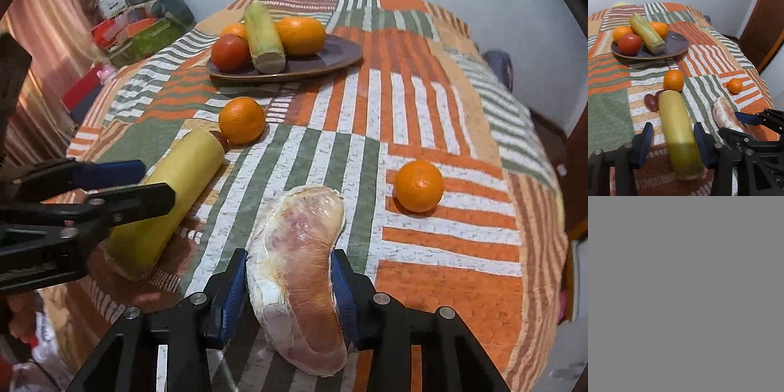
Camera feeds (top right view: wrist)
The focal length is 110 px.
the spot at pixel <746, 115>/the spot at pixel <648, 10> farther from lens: the spot at pixel <648, 10>
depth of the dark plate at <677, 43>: 9.9 in
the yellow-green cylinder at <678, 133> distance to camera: 4.3 in
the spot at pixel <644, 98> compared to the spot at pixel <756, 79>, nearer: the spot at pixel <644, 98>
